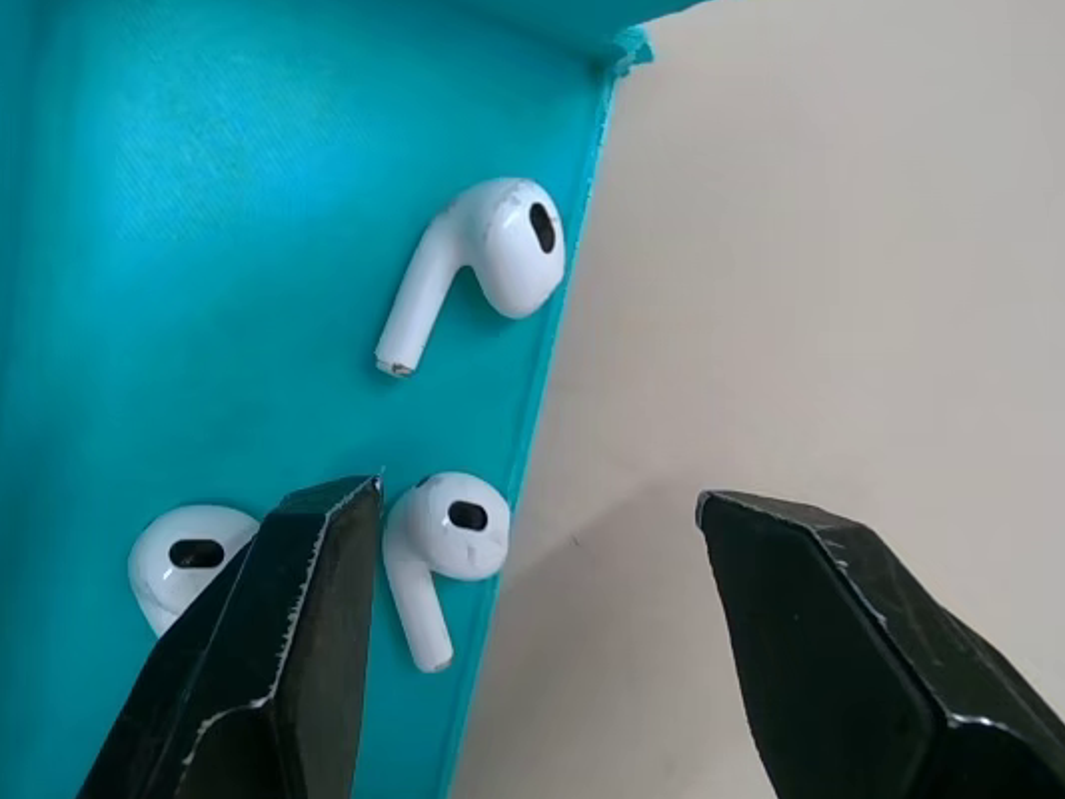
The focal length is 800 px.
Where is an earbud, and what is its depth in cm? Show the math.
Position in the image: (448, 526)
Edge pixels: (402, 620), (478, 480)
Apparent size = sqrt((478 - 402)^2 + (620 - 480)^2) = 159 px
True size: about 2.3 cm
Distance = focal length * true size / apparent size = 800 * 2.3 / 159 = 11.6 cm
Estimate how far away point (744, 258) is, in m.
0.12
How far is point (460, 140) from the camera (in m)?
0.11
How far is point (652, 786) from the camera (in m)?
0.12
